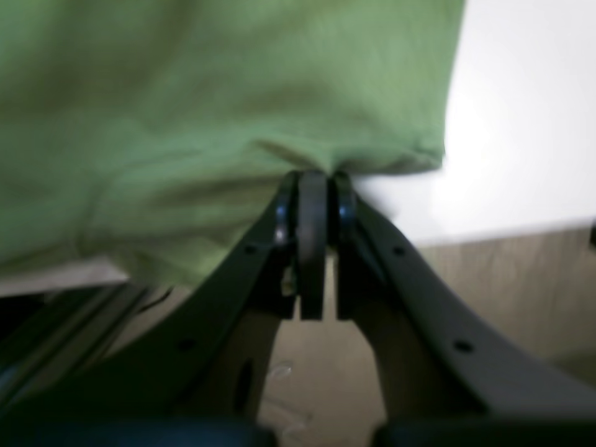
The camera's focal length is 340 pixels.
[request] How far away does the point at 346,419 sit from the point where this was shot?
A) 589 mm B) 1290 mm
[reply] B) 1290 mm
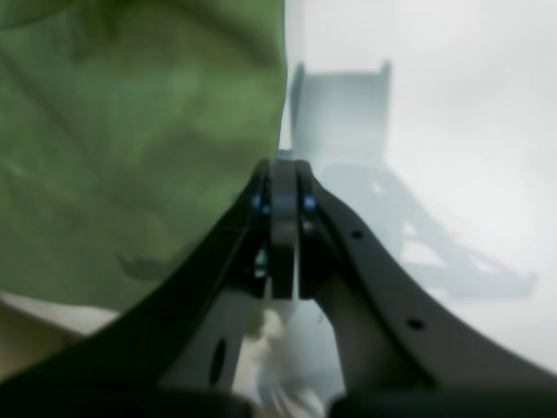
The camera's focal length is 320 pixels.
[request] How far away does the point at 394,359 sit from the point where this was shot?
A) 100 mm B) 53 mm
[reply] B) 53 mm
